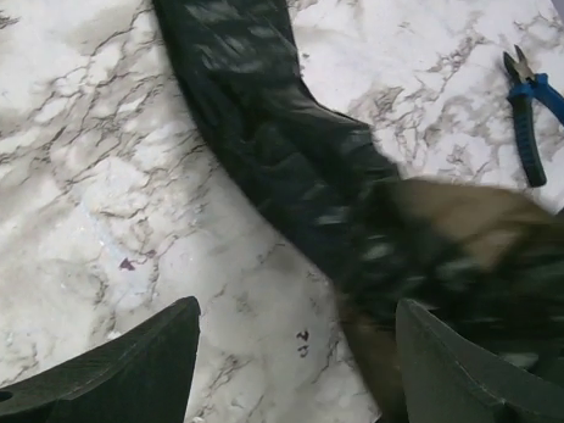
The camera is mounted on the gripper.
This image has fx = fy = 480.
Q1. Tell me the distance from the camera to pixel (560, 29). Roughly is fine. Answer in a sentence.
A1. I'd say 58 cm.

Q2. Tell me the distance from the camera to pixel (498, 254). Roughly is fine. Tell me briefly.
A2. About 20 cm from the camera.

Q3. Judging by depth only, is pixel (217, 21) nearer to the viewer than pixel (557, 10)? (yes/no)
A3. yes

